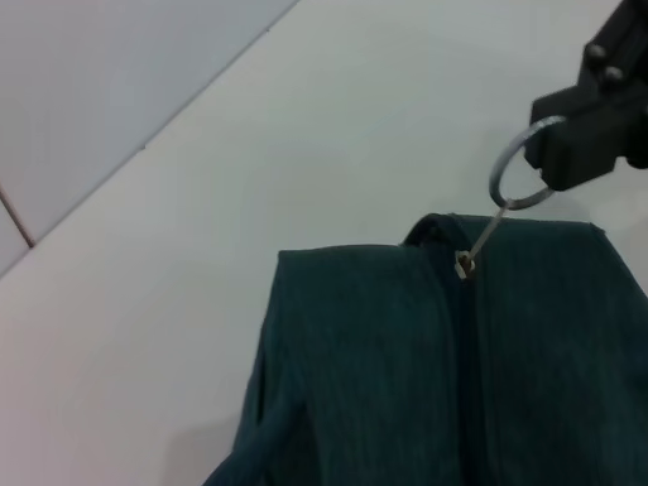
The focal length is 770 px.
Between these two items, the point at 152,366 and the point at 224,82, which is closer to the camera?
the point at 152,366

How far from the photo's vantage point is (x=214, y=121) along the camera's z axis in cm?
49.1

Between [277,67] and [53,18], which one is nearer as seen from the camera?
[53,18]

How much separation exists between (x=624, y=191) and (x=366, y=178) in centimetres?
15.0

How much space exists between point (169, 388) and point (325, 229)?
0.405 feet

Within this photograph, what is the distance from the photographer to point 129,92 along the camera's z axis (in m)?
0.446

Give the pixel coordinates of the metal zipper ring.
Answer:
(523,165)

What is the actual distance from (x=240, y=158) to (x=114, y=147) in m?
0.074

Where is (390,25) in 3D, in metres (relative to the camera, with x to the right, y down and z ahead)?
(0.047, -0.154, 0.541)

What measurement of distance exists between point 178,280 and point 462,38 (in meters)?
0.262

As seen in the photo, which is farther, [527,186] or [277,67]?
[277,67]

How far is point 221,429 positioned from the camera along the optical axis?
0.370 metres

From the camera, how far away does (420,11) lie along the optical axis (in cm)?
54.9

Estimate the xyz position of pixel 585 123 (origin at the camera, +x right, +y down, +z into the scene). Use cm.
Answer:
(8.5, -3.9, 24.9)

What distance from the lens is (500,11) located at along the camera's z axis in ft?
1.790

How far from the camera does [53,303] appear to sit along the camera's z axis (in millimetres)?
417

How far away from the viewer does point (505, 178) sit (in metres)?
0.455

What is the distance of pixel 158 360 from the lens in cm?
39.4
